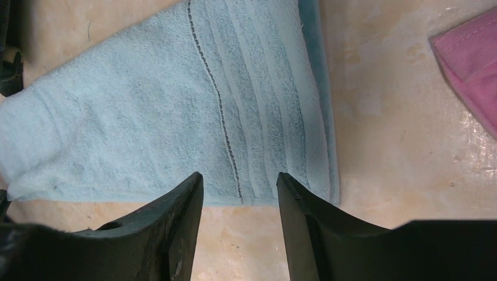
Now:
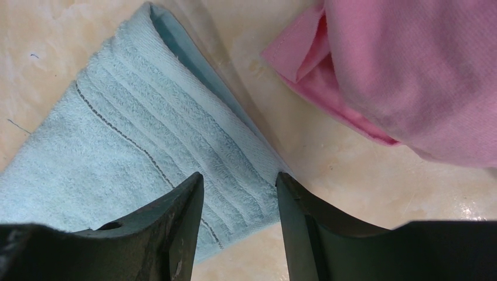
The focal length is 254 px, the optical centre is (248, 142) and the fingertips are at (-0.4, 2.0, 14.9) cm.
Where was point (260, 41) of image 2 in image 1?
[437, 24]
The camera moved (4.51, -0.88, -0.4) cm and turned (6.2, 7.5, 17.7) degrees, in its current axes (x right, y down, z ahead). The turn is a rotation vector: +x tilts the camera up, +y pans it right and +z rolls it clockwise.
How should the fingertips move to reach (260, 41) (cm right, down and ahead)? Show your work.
In image 1: (437, 24)
Lens distortion: small
Corrected for the turn = (437, 24) rotated by (-6.2, -7.5, -17.7) degrees = (348, 22)
Disparity in x = 348 − 260 = 88 px
Pixels from centre = 348 − 248 = 100 px
Depth = (focal length × move right − pixels from centre × move ahead) / disparity = (254 × 4.51 − 100 × (-0.4)) / 88 = (1145.54 − (-40)) / 88 = 1185.54 / 88 = 13.5 cm
Right of the camera = (x − centre x) × depth / focal length = (260 − 248) × 13.5 / 254 = 0.6 cm
Down from the camera = (y − centre y) × depth / focal length = (41 − 142) × 13.5 / 254 = -5.4 cm
Offset = (right, down, depth) − fingertips = (0.6, -5.4, 13.5) − (-0.4, 2.0, 14.9) = (1.0, -7.4, -1.4) cm
Between the fingers? no
